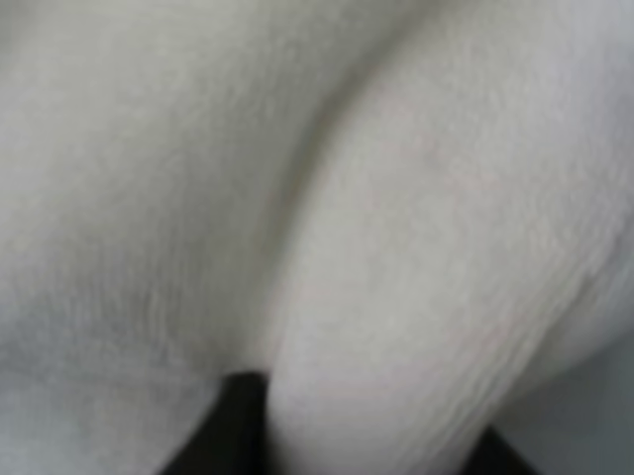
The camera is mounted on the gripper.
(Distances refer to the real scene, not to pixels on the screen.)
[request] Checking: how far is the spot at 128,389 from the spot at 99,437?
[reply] Straight line: 0.4 inches.
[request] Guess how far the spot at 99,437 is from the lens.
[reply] The camera is 3.8 inches from the spot at 99,437.
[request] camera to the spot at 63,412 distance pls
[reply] About 3.7 inches.
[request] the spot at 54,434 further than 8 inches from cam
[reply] No
